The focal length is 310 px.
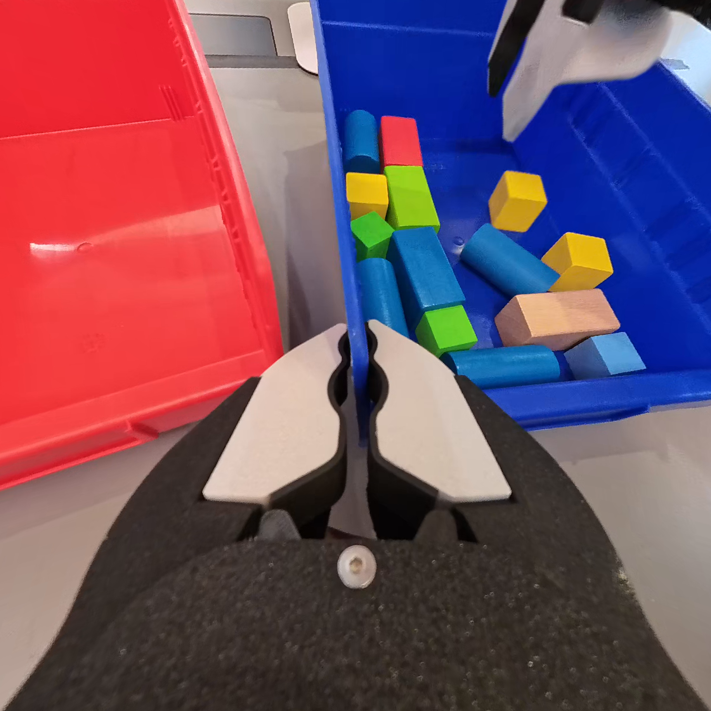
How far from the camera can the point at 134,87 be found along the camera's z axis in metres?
0.25

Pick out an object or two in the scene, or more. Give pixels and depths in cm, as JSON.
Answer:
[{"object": "plain wooden block", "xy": [555, 317], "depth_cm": 18.7}, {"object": "long blue block", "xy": [426, 273], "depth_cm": 19.0}, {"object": "slanted blue cylinder", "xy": [507, 265], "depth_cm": 21.1}, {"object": "small green cube", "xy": [370, 234], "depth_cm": 20.4}, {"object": "light blue cube", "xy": [604, 356], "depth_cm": 18.0}, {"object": "blue bin", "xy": [654, 234], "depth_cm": 19.1}]

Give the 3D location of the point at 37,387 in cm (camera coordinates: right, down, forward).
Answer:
(-17.3, 1.7, 17.5)

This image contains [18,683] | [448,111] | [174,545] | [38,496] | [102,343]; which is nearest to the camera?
[174,545]

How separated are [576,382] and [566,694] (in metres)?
0.14

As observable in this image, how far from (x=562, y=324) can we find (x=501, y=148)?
212 mm

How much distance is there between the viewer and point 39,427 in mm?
120

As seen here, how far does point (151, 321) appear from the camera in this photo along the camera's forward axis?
0.644 ft

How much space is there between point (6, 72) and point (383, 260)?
297 mm

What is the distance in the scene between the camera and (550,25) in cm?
13.5

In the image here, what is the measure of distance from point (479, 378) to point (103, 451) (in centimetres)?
18.3

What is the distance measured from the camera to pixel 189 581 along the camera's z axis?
4.9cm

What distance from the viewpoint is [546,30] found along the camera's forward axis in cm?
13.8

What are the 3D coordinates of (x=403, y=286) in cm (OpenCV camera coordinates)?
(3.1, -4.4, 19.8)

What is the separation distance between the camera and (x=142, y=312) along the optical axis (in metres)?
0.20

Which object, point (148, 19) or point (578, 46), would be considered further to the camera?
point (148, 19)

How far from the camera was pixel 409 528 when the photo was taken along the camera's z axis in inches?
6.33

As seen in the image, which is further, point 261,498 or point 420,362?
point 420,362
